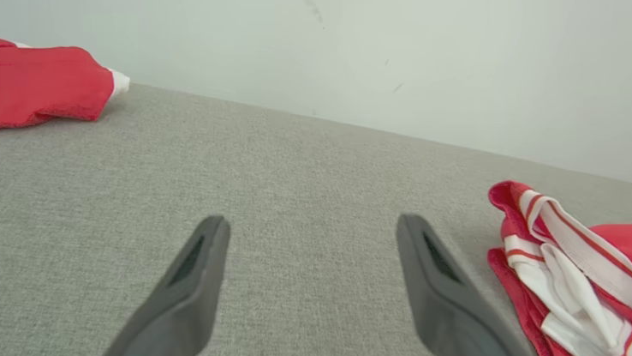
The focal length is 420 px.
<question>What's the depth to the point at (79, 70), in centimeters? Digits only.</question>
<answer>31.4</answer>
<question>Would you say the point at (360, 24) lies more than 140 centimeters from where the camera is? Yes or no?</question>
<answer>No.</answer>
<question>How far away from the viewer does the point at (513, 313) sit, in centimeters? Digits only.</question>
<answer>26.1</answer>
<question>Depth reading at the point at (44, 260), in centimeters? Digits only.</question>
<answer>20.3</answer>
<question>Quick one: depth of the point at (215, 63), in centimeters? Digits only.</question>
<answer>61.4</answer>
